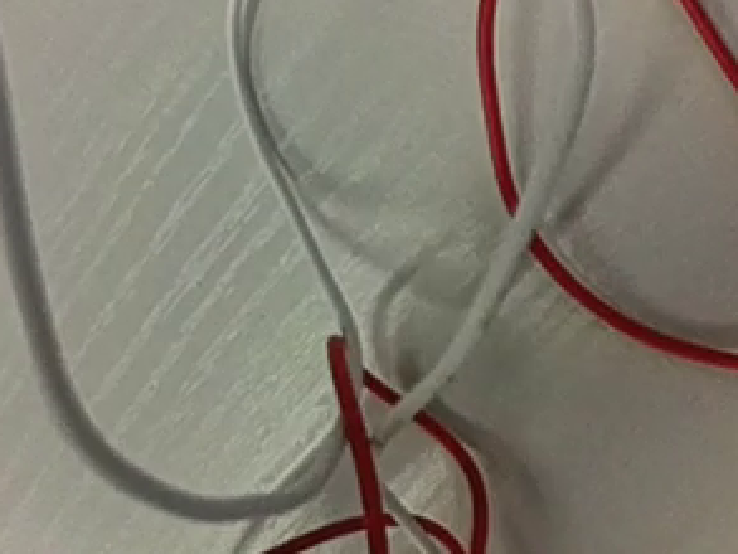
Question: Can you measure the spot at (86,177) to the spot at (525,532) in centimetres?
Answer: 8.1 centimetres

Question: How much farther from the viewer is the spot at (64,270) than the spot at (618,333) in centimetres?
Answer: 2.3 centimetres

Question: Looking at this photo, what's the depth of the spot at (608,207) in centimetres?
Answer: 10.2 centimetres

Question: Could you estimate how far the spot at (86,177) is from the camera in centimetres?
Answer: 12.4 centimetres

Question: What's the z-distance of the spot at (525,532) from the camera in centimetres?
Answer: 11.2 centimetres

